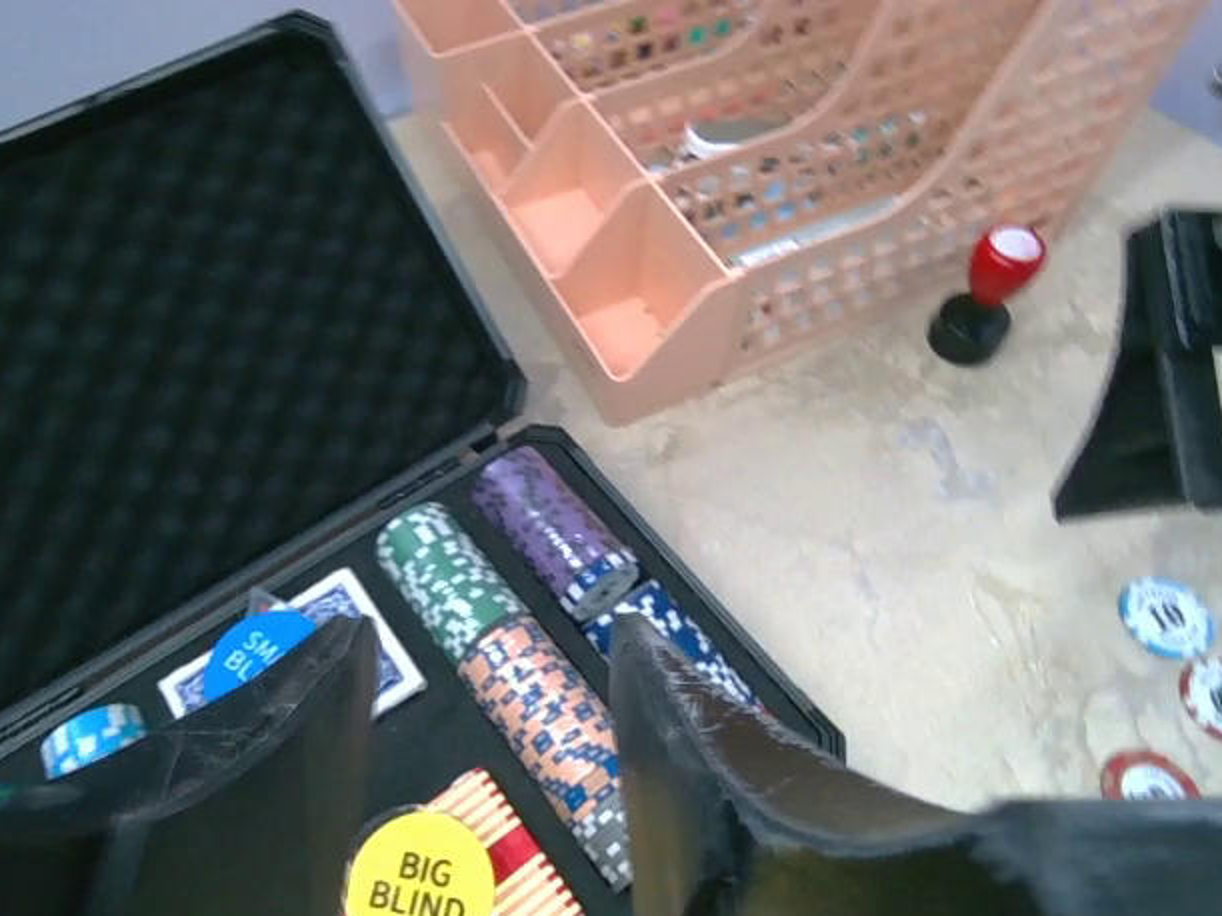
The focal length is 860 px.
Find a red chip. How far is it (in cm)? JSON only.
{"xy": [1139, 775], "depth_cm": 37.0}
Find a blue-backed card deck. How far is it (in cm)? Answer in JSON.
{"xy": [345, 595], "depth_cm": 36.7}
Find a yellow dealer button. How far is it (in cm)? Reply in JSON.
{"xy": [421, 879], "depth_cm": 29.0}
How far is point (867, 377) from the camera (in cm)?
49.0
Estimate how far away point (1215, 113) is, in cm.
58.9
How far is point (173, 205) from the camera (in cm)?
38.3
